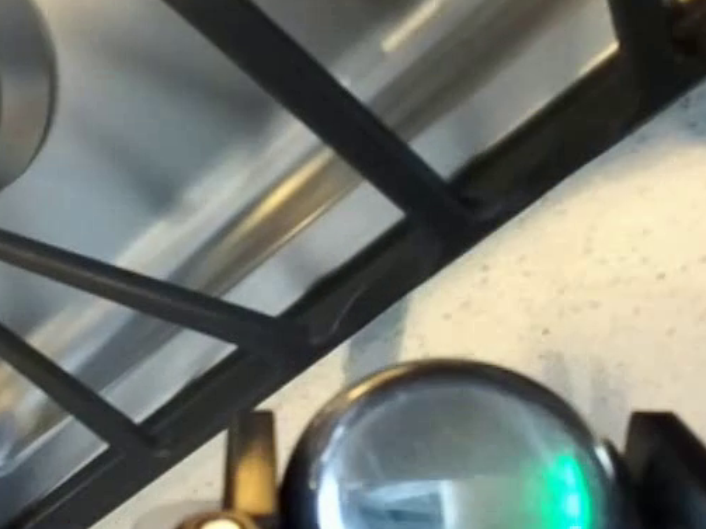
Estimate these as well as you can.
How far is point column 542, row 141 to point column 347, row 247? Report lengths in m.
0.072m
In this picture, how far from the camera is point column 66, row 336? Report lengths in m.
0.365m
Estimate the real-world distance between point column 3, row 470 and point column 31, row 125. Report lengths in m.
0.152m
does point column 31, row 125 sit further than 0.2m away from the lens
Yes
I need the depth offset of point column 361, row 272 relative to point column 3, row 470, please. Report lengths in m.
-0.088m
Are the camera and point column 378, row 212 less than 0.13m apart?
No
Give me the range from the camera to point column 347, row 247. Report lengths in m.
0.321m
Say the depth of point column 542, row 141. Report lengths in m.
0.276m
